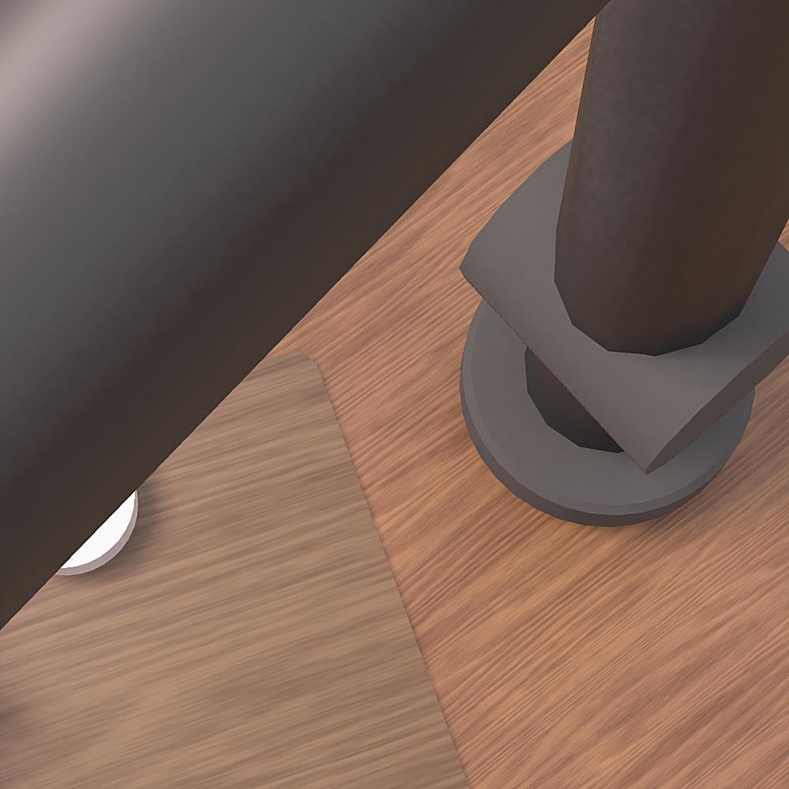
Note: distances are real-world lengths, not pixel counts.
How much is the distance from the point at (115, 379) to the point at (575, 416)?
675 millimeters
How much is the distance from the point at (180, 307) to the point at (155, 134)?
29 millimeters
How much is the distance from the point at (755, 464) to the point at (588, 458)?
94 millimeters
